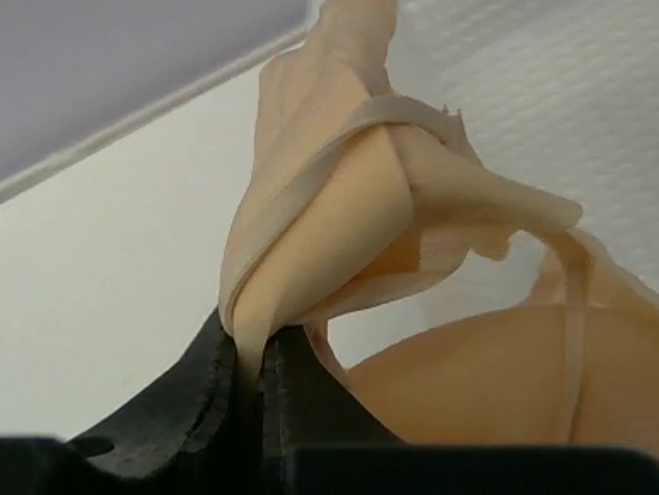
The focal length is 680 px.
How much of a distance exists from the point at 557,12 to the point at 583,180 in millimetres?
112

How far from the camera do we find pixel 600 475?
0.112ft

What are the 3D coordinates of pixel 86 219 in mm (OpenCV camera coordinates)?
(-203, -23, 550)

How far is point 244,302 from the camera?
122mm

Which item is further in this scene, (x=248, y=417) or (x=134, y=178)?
(x=134, y=178)

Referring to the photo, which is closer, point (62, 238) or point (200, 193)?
point (200, 193)

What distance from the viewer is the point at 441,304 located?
1.364 feet

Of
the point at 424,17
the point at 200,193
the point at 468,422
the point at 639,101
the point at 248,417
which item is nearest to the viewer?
the point at 248,417

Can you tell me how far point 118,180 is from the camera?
0.546 m

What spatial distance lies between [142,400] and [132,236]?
0.454 meters

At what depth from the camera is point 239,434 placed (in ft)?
0.333

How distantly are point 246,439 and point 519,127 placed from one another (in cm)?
35.2

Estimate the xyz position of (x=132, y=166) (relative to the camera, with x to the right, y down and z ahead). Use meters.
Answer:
(-0.162, -0.066, 0.543)

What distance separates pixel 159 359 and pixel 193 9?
0.250 meters

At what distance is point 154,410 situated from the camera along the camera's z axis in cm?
8.6

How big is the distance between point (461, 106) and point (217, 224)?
0.628ft

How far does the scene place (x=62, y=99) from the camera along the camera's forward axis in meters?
0.518

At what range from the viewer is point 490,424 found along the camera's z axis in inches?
6.41

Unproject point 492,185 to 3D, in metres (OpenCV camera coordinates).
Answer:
(0.033, -0.013, 0.138)

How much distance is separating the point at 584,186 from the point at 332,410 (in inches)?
13.50

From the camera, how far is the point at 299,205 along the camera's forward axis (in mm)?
124

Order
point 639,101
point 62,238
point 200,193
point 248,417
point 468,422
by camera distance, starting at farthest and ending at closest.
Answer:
point 62,238, point 200,193, point 639,101, point 468,422, point 248,417

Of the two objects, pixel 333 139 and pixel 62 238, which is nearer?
pixel 333 139
